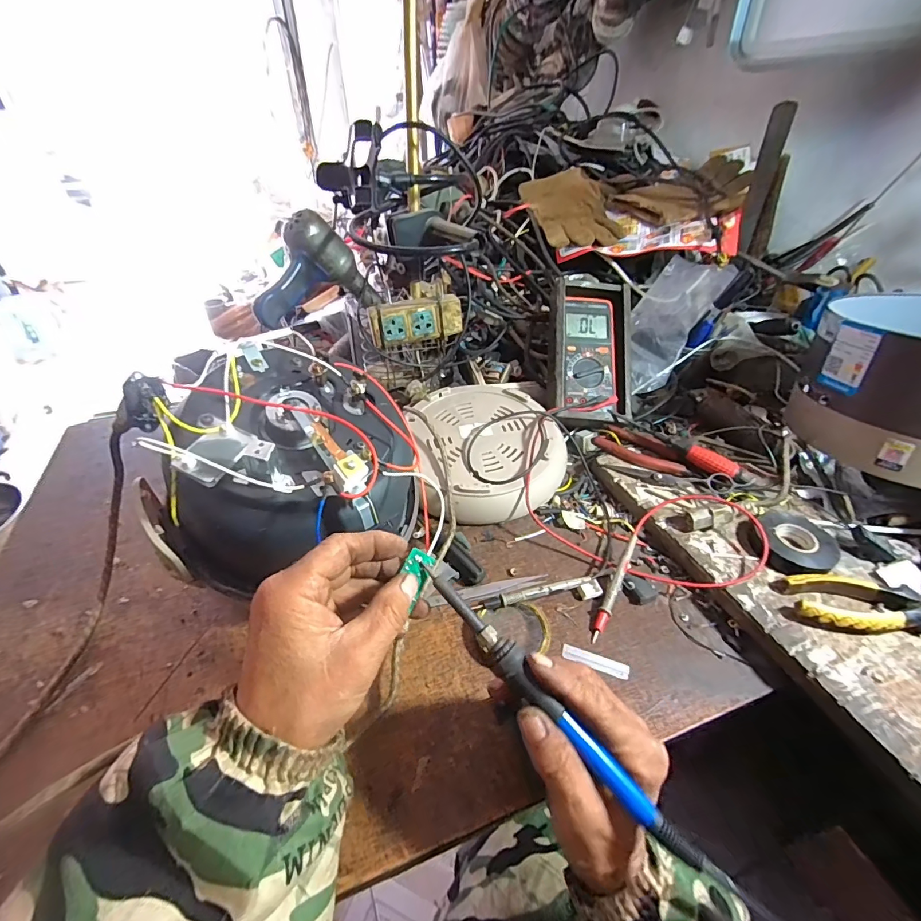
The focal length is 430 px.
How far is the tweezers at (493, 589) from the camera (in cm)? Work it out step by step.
Edges: (425, 593), (545, 583)
True size across the line of sight ~ 12.1 cm
Size in pixels = sqrt((545 - 425)**2 + (593 - 583)**2) = 120 px
Depth = focal length * true size / size in pixels = 430 * 12.1 / 120 = 43.4 cm
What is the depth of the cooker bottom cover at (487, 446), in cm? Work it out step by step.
Edges: (418, 454), (568, 454)
True size across the line of sight ~ 19.1 cm
Size in pixels = 568 - 418 = 150 px
Depth = focal length * true size / size in pixels = 430 * 19.1 / 150 = 54.8 cm
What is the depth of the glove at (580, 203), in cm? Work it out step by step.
Edges: (568, 169), (602, 247)
True size across the line of sight ~ 16.1 cm
Size in pixels = sqrt((602 - 568)**2 + (247 - 169)**2) = 85 px
Depth = focal length * true size / size in pixels = 430 * 16.1 / 85 = 81.4 cm
